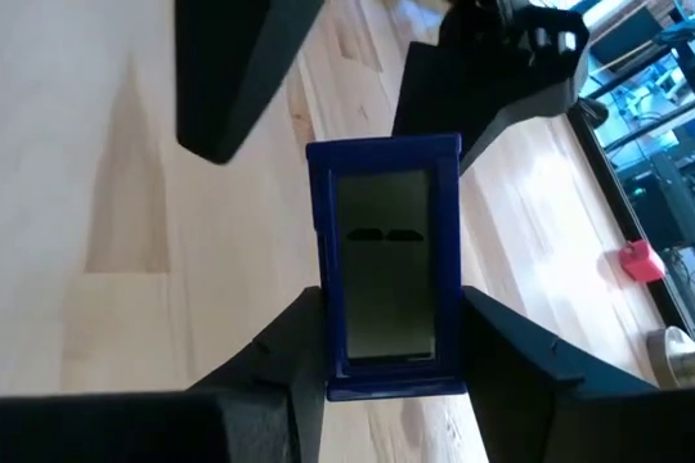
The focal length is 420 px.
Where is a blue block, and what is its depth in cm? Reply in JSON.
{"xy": [385, 264], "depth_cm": 9.8}
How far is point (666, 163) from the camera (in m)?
2.618
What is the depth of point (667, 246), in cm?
241.6
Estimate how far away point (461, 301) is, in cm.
9.7
